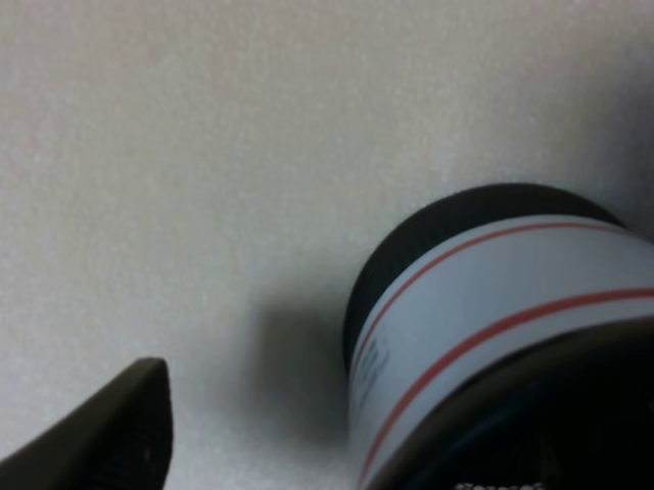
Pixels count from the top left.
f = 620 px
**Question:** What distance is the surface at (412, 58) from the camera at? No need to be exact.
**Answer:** 150mm

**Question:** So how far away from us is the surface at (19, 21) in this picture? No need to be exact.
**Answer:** 152mm

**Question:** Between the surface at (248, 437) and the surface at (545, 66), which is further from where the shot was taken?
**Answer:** the surface at (248, 437)

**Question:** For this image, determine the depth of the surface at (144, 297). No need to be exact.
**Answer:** 169mm

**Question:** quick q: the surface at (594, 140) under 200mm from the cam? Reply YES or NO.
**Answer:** YES

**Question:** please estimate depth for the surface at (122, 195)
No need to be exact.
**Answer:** 162mm

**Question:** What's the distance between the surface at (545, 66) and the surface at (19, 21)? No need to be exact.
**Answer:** 127mm

